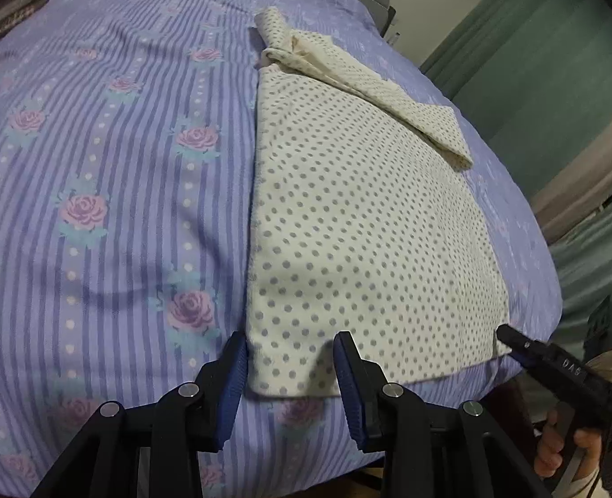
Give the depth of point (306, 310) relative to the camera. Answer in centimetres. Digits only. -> 11.4
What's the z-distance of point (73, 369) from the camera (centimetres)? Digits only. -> 6.3
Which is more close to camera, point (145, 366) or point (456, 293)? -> point (145, 366)
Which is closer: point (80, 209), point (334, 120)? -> point (80, 209)
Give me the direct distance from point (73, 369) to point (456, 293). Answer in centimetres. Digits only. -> 22.0
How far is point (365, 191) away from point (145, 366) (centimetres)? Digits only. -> 14.4
